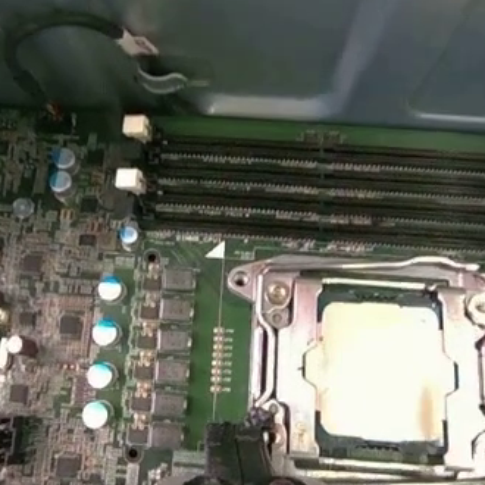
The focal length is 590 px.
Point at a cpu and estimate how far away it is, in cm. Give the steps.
Pixel: (378, 366)
Edges: (303, 370), (451, 373)
Size in pixels = √((451 − 303)² + (373 − 370)²) = 148 px
Actual size ≈ 4.9 cm
Distance from the camera = focal length × actual size ÷ size in pixels = 590 × 4.9 ÷ 148 = 19.5 cm
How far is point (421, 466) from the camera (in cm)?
18.6
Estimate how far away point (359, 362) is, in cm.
19.3
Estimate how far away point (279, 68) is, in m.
0.20
